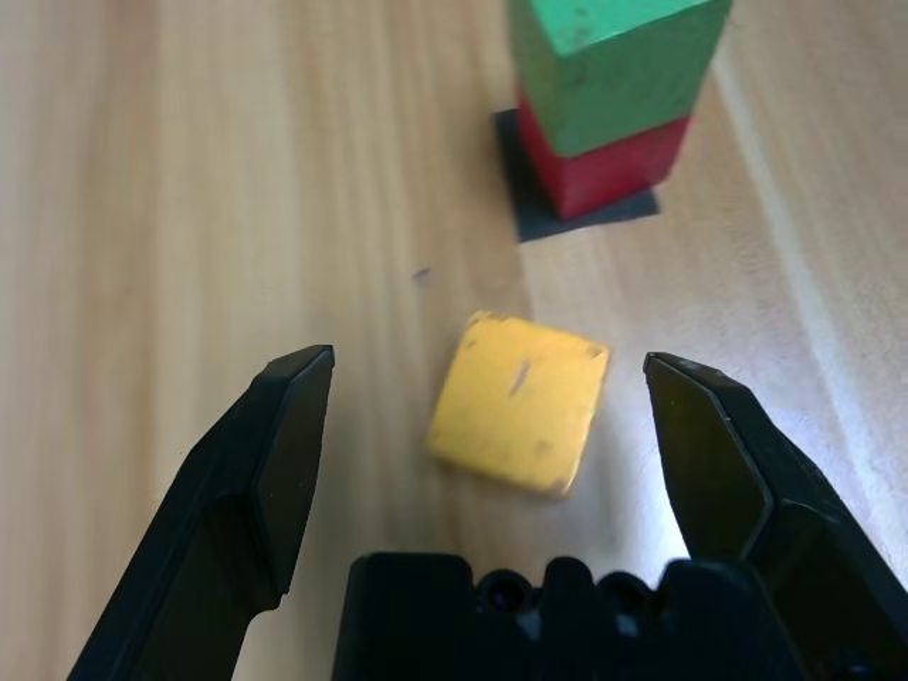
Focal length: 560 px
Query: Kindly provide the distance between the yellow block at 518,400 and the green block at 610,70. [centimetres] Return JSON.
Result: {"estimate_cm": 7.9}
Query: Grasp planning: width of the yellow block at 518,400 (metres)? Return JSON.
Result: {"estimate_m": 0.036}
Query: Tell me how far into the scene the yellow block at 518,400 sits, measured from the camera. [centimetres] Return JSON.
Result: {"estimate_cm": 13.6}
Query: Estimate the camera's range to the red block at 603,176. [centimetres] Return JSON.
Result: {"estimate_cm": 16.9}
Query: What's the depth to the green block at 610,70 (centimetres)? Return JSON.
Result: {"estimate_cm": 12.6}
